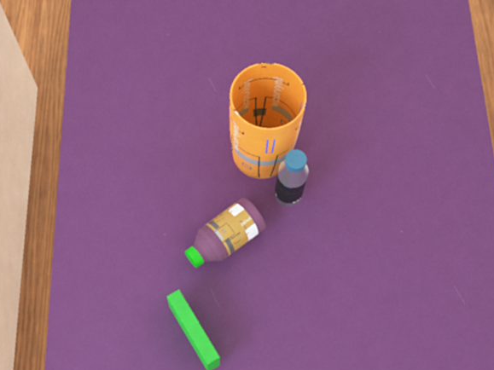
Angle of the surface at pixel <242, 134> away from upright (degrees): 1
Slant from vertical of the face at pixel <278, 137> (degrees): 0
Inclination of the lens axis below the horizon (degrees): 67
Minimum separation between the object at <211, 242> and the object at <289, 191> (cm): 4.9
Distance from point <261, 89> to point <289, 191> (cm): 15.8
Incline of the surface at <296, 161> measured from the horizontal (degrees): 0
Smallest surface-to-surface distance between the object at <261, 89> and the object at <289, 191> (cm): 1.0
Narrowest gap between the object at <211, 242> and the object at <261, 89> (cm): 5.0
